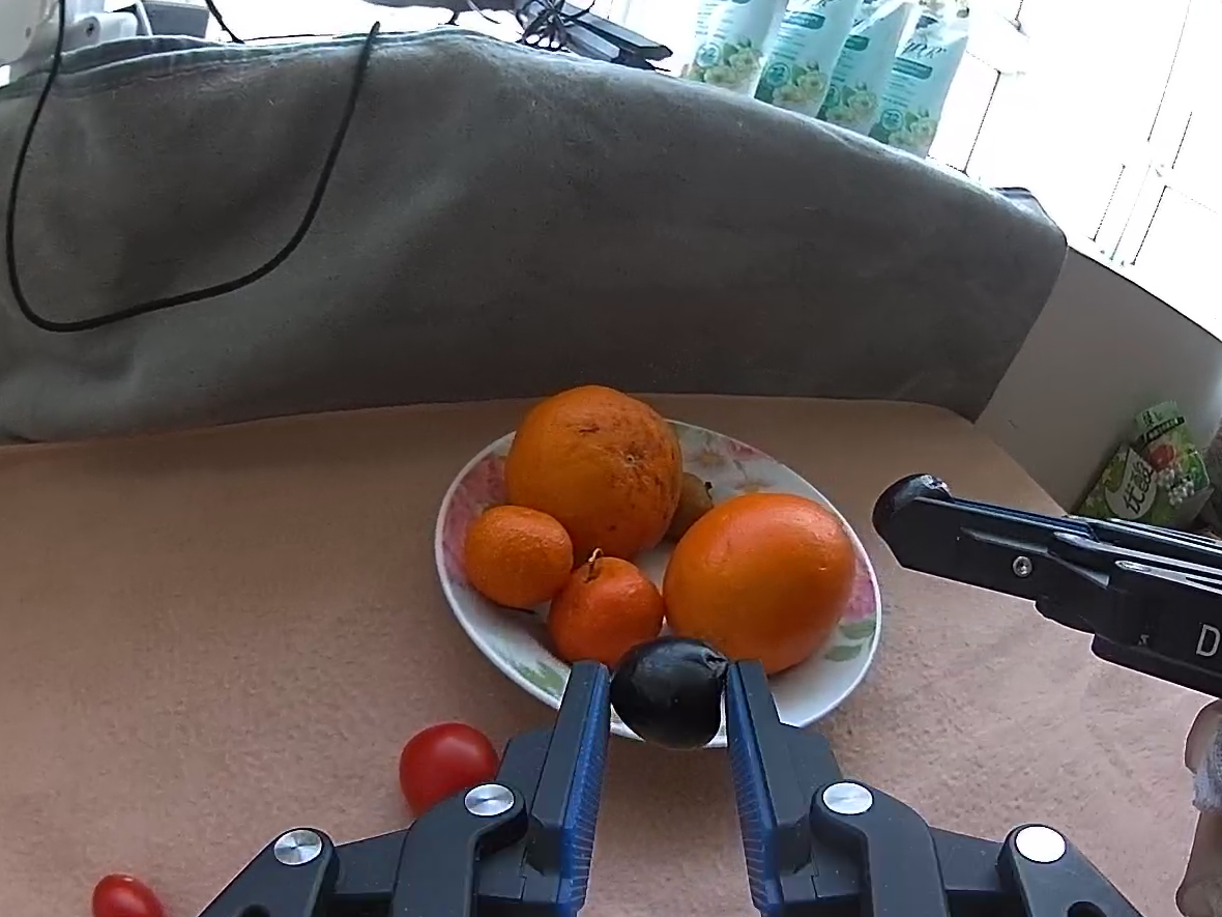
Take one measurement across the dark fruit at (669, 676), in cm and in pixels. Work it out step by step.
Actual span ≈ 2.1 cm
Edge pixels: (661, 745), (674, 639)
Span in pixels = √((674 − 661)² + (745 − 639)²) = 107 px
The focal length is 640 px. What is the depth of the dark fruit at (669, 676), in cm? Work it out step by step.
Depth = focal length × actual span ÷ span in pixels = 640 × 2.1 ÷ 107 = 12.6 cm
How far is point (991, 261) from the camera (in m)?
0.387
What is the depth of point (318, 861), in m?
0.062
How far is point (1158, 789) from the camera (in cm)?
23.1
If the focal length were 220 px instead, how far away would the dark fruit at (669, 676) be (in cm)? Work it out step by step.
Depth = focal length × actual span ÷ span in pixels = 220 × 2.1 ÷ 107 = 4.3 cm
